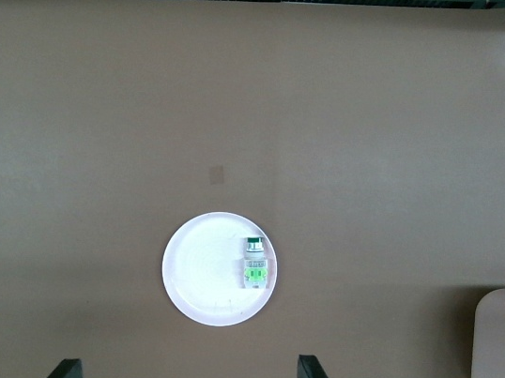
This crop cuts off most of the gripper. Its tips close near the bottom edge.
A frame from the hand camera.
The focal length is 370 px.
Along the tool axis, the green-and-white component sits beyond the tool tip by 410 mm.
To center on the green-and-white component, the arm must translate right.
